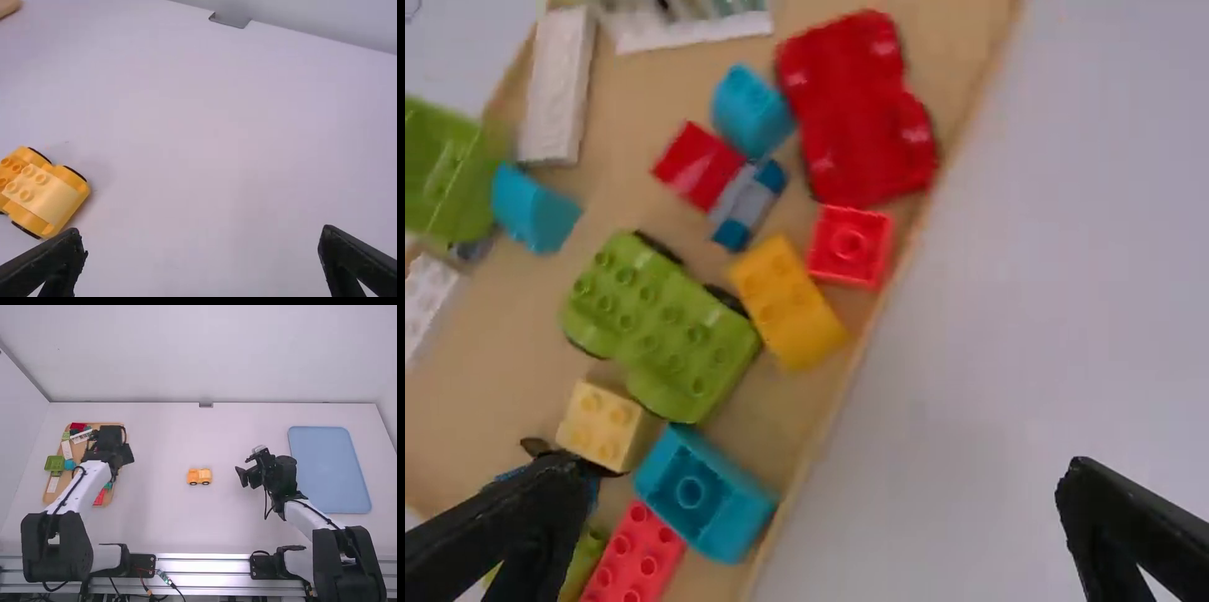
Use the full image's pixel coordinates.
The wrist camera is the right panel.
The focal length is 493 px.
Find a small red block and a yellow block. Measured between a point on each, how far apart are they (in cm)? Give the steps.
Small red block: pixel (851, 246), depth ≈ 21.4 cm
Yellow block: pixel (786, 301), depth ≈ 21.5 cm
Gap in the image plane ≈ 3.7 cm
Depth gap = 21.5 - 21.4 = 0.1 cm
Straight-line distance = sqrt(gap in the image plane^2 + depth gap^2) = sqrt(3.7^2 + 0.1^2) = 3.7 cm
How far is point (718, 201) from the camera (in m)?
0.235
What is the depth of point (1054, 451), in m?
0.202
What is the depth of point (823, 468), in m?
0.221
